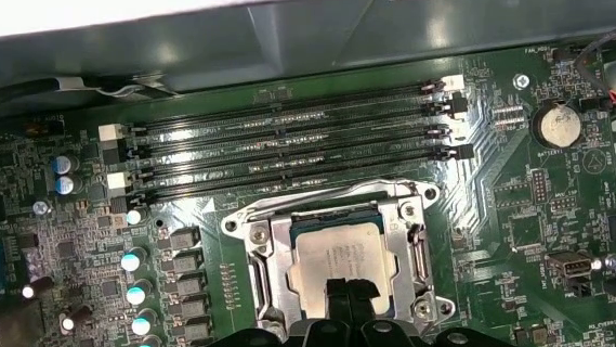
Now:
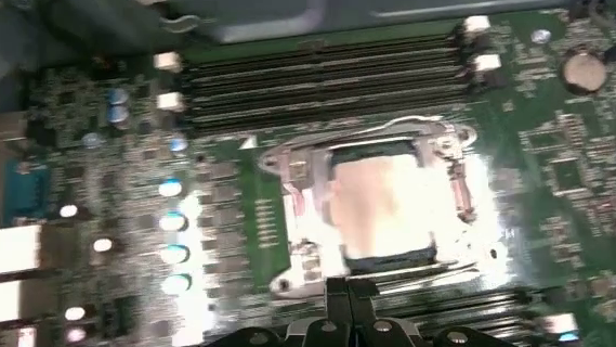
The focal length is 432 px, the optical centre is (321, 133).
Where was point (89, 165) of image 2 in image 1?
[42, 233]
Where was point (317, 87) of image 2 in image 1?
[278, 146]
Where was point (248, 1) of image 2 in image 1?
[196, 69]
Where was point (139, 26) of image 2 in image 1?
[73, 97]
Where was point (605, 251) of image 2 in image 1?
[549, 301]
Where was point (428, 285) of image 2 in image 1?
hidden
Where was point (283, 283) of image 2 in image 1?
hidden
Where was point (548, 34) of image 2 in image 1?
[529, 79]
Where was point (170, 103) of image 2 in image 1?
[119, 184]
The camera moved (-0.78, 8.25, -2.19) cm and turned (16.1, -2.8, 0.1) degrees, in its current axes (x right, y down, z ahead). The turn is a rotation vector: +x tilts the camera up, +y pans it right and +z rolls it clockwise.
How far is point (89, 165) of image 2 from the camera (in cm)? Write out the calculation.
Match in image 1: (42, 233)
Lens distortion: small
Without the rotation = (42, 233) rotated by (-16.1, 2.8, -0.1) degrees = (42, 369)
Parallax in y = 369 - 165 = 204 px
Pixels from centre = 369 - 133 = 236 px
Depth = (focal length * move down - pixels from centre * move ahead) / parallax = (432 * 8.25 - 236 * (-2.19)) / 204 = (3564 - (-516.84)) / 204 = 4080.84 / 204 = 20.0 cm
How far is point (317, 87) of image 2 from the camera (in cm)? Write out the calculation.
Match in image 1: (278, 146)
Lens distortion: small
Without the rotation = (278, 146) rotated by (-16.1, 2.8, -0.1) degrees = (298, 272)
Parallax in y = 272 - 87 = 185 px
Pixels from centre = 272 - 133 = 139 px
Depth = (focal length * move down - pixels from centre * move ahead) / parallax = (432 * 8.25 - 139 * (-2.19)) / 185 = (3564 - (-304.41)) / 185 = 3868.41 / 185 = 20.9 cm
